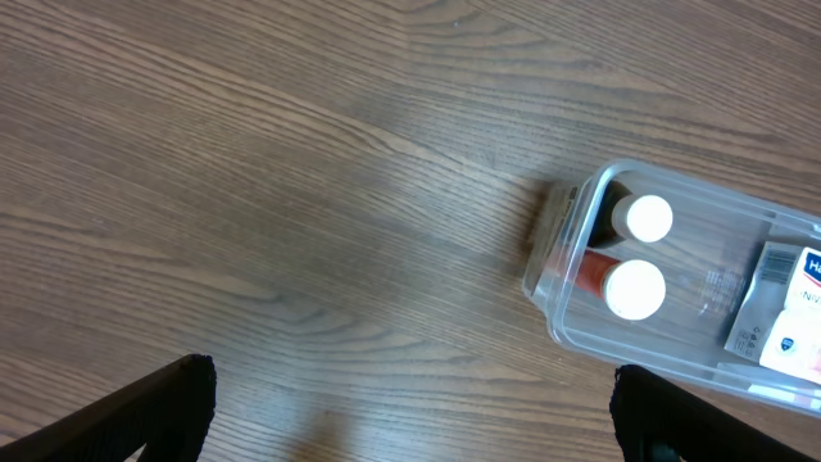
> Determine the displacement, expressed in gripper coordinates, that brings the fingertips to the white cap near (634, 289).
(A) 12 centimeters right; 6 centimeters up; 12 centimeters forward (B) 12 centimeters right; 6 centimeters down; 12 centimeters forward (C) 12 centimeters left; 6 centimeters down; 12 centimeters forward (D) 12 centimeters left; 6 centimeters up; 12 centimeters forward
B
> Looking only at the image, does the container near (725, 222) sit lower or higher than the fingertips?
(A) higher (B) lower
A
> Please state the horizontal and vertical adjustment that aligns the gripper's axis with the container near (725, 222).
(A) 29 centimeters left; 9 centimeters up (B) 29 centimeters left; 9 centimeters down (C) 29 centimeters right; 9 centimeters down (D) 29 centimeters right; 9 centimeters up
C
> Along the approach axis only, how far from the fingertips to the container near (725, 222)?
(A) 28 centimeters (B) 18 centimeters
A
